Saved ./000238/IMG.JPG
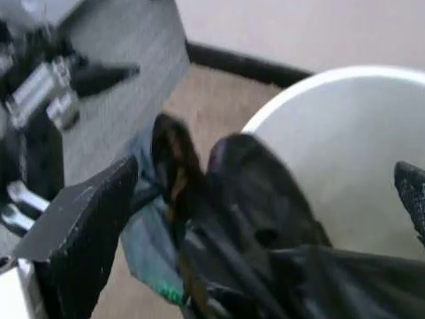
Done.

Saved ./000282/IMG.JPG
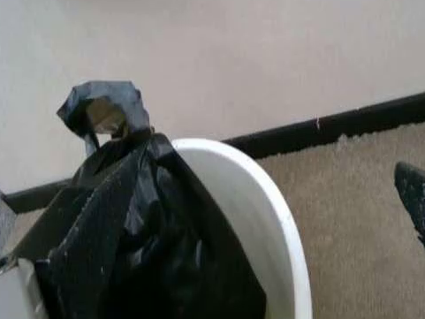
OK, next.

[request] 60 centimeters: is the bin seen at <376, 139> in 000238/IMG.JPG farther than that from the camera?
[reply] no
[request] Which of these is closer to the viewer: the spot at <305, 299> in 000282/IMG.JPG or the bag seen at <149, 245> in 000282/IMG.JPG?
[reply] the spot at <305, 299> in 000282/IMG.JPG
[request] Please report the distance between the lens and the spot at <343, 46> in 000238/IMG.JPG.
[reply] 52.4 centimeters
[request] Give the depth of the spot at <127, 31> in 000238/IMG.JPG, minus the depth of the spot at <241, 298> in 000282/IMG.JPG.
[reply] 72.5 centimeters
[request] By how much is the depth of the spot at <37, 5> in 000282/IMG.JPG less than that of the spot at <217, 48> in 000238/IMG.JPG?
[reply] 28.1 centimeters
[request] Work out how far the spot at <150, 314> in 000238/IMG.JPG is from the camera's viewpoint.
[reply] 50.6 centimeters
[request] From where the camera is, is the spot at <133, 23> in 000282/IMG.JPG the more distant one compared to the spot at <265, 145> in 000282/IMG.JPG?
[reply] no
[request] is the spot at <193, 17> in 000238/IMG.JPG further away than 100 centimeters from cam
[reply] no
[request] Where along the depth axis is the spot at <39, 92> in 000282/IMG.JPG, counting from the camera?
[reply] 57.8 centimeters
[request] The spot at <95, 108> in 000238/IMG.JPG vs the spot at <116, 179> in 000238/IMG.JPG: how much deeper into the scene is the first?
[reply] 77.2 centimeters
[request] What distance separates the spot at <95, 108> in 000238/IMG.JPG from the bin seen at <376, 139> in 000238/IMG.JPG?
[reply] 78.2 centimeters
